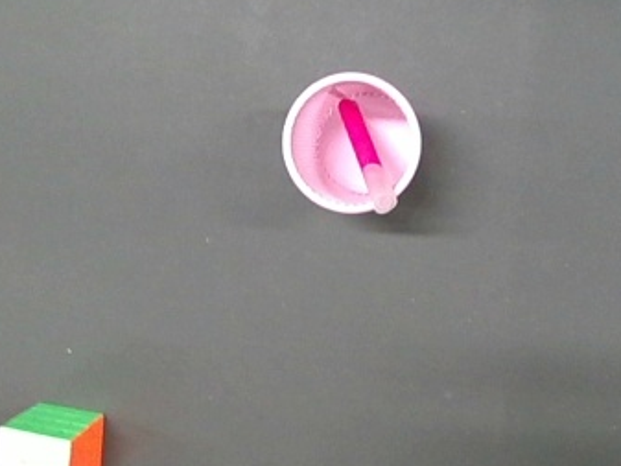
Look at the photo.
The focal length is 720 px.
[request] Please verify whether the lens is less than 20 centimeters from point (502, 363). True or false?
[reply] false
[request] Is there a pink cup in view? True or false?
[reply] true
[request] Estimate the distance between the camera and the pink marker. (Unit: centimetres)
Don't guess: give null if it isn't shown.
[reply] around 49.0 centimeters
